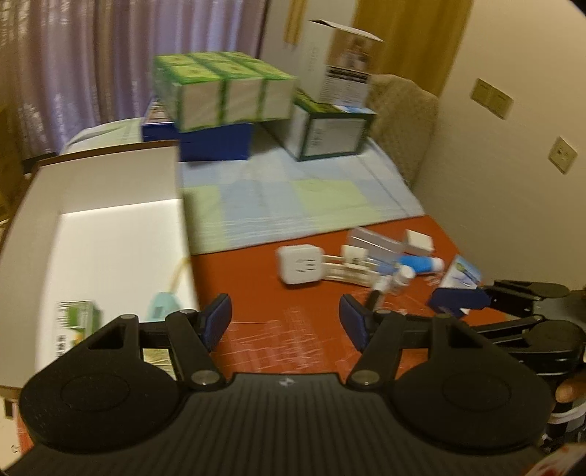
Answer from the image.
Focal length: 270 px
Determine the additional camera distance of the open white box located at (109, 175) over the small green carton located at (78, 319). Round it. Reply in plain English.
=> Measured from the camera, the open white box located at (109, 175) sits behind the small green carton located at (78, 319) by 0.12 meters.
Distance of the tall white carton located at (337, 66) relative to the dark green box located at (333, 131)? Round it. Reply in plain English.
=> The straight-line distance between the dark green box located at (333, 131) and the tall white carton located at (337, 66) is 0.15 meters.
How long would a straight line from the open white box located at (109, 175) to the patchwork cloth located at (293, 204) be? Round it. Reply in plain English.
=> distance from the open white box located at (109, 175) to the patchwork cloth located at (293, 204) is roughly 0.32 meters
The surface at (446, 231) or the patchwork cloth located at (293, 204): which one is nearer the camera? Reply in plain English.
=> Depth-wise, of the surface at (446, 231) and the patchwork cloth located at (293, 204), the nearer is the patchwork cloth located at (293, 204).
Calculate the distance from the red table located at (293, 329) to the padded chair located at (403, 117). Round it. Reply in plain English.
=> The red table located at (293, 329) and the padded chair located at (403, 117) sit about 0.83 meters from each other.
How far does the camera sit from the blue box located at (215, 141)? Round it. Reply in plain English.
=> The blue box located at (215, 141) is at a depth of 0.51 meters.
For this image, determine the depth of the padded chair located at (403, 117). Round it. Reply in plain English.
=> Relative to the camera, the padded chair located at (403, 117) sits at a depth of 0.83 meters.
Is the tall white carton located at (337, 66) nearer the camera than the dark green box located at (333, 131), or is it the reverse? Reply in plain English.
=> Of the tall white carton located at (337, 66) and the dark green box located at (333, 131), the shallower in depth is the tall white carton.
